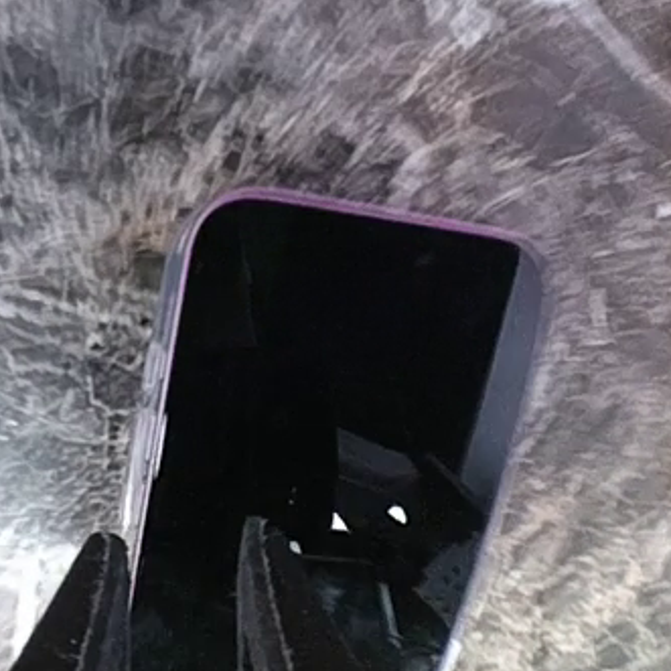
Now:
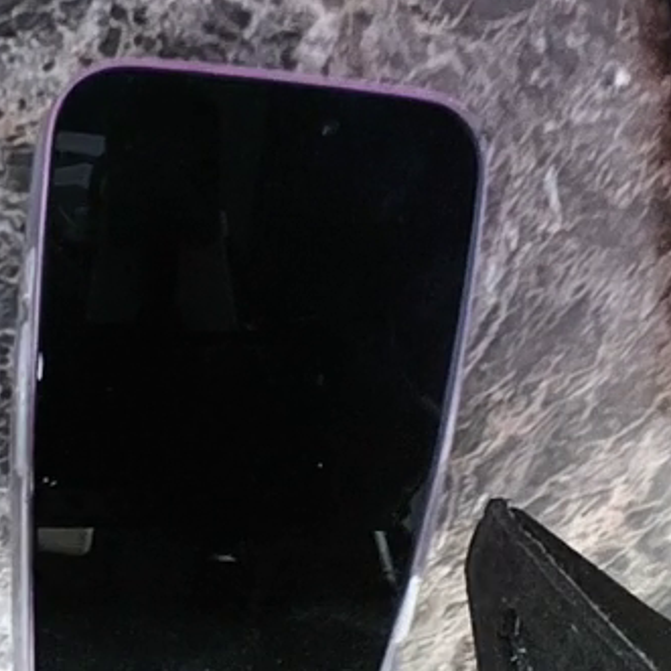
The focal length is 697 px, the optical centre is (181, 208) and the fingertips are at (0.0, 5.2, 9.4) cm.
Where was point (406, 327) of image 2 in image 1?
[469, 428]
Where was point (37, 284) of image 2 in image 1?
[162, 378]
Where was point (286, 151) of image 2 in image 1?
[385, 277]
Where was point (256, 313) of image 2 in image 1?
[343, 413]
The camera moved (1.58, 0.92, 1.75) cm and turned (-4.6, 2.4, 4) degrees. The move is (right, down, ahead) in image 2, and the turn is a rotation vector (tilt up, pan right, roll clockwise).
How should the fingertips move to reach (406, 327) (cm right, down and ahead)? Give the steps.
Same point in image 1: (469, 428)
Lens distortion: too large to triangulate
Depth: about 10.8 cm
Right of the camera = (x - centre x) * depth / focal length = (406 - 181) * 10.8 / 697 = 3.5 cm
Down from the camera = (y - centre y) * depth / focal length = (327 - 208) * 10.8 / 697 = 1.8 cm
From the fingertips = (right, down, depth) - fingertips = (3.5, 1.8, 10.8) - (0.0, 5.2, 9.4) = (3.5, -3.4, 1.4) cm
Would closing now pinch that exact spot? no
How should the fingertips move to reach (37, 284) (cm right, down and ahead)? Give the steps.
Same point in image 1: (162, 378)
Lens distortion: small
With the camera's turn undone = (162, 378) rotated by (4.6, -2.4, -4) degrees = (143, 322)
Disparity in x = 143 - 37 = 106 px
Pixels from centre = 143 - 181 = -38 px
Depth = (focal length * move right - pixels from centre * move ahead) / disparity = (697 * 1.58 - (-38) * 1.75) / 106 = (1101.26 - (-66.5)) / 106 = 1167.76 / 106 = 11.0 cm
Right of the camera = (x - centre x) * depth / focal length = (37 - 181) * 11.0 / 697 = -2.3 cm
Down from the camera = (y - centre y) * depth / focal length = (284 - 208) * 11.0 / 697 = 1.2 cm
From the fingertips = (right, down, depth) - fingertips = (-2.3, 1.2, 11.0) - (0.0, 5.2, 9.4) = (-2.3, -4.0, 1.6) cm
Would closing now pinch that exact spot? no
